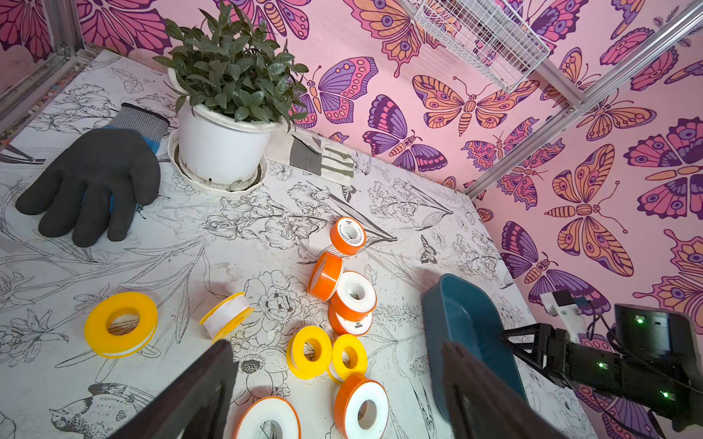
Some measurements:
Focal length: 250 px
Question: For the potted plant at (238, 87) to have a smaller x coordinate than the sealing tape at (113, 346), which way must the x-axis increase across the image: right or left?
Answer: left

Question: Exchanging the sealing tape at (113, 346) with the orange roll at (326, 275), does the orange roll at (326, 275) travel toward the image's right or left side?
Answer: left

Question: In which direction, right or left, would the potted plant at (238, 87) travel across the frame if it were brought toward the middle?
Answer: right

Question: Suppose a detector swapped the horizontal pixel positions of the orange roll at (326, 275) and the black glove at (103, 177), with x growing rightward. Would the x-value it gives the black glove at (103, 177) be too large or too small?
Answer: too large

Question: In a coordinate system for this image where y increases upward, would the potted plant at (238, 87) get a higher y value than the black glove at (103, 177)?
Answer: yes

